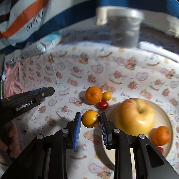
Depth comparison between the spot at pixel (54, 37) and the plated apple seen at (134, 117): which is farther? the spot at pixel (54, 37)
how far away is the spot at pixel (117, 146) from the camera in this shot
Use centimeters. 5.8 centimeters
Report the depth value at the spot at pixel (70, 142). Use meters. 0.065 meters
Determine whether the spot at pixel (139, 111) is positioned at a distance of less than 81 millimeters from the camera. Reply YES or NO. NO
